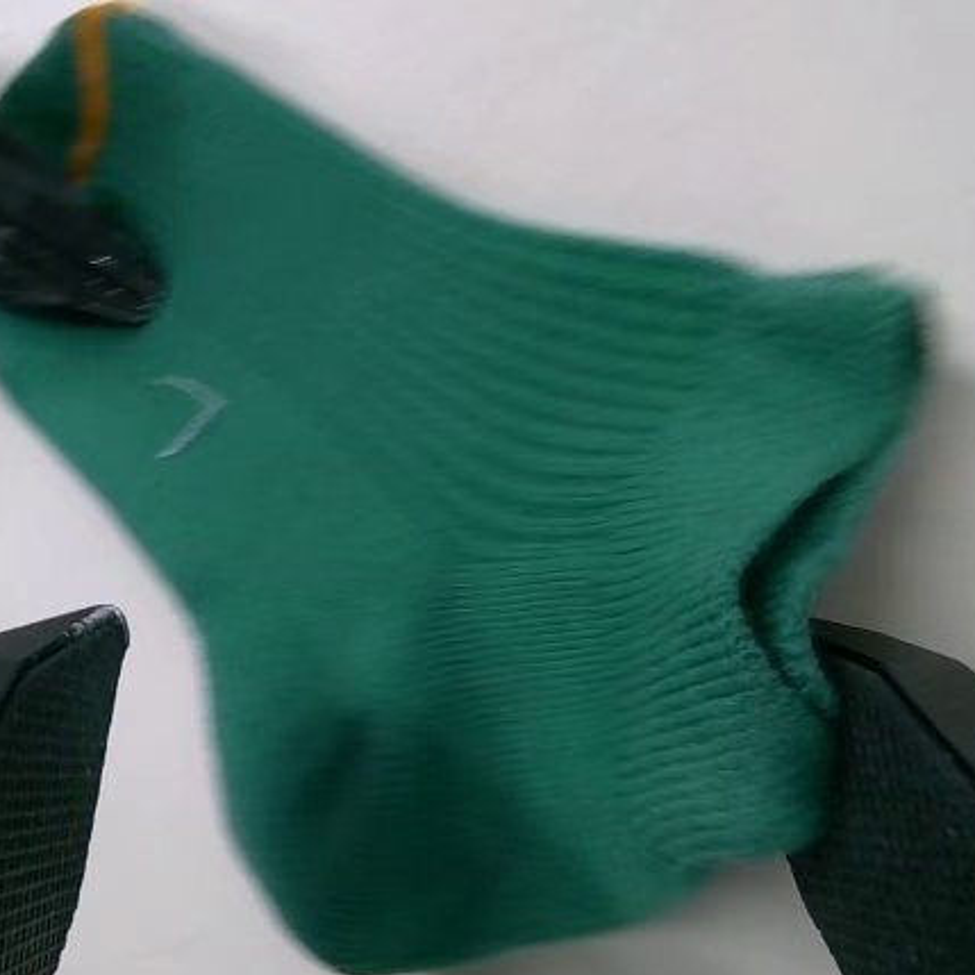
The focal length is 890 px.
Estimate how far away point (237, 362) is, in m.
0.163
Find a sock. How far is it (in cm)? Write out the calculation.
Pixel: (469, 571)
Endpoints: (275, 910), (521, 226)
Size in pixels = sqrt((521 - 275)**2 + (910 - 226)**2) = 727 px
Actual size ~ 9.8 cm
Distance from the camera = focal length * actual size / size in pixels = 890 * 9.8 / 727 = 12.0 cm
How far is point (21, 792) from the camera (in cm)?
7.2
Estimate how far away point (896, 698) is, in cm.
7.1
